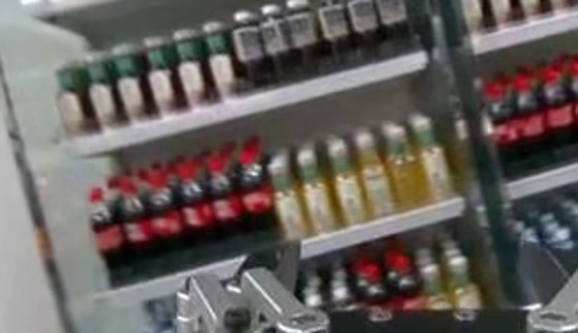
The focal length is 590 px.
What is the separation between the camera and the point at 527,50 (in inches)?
61.88

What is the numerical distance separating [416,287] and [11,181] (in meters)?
1.41

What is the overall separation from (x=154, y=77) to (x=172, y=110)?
0.09m

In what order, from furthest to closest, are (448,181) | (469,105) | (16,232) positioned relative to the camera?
(16,232) > (448,181) > (469,105)

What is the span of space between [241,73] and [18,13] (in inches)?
20.61

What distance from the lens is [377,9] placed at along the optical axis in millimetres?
1344

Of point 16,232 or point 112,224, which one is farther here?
point 16,232

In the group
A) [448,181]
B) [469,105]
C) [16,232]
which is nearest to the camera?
[469,105]

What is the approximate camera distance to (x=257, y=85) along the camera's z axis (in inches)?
55.21

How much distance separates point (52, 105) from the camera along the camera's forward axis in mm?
1460

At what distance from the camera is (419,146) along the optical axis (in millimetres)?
1371

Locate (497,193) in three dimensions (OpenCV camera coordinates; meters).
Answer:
(0.462, 0.062, 1.246)

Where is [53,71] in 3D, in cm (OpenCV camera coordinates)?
(-55.8, -23.2, 148.3)

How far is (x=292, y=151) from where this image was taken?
150.9 centimetres

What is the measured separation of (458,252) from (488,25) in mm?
566

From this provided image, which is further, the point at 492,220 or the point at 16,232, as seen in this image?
the point at 16,232

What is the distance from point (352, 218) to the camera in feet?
4.54

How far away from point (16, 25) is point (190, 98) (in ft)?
1.37

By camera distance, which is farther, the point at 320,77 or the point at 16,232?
the point at 16,232

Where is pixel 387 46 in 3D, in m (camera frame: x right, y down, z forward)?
(0.240, -0.287, 1.370)

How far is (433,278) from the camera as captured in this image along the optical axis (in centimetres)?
137.6

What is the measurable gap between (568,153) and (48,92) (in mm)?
1258

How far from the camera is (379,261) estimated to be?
1.46 metres
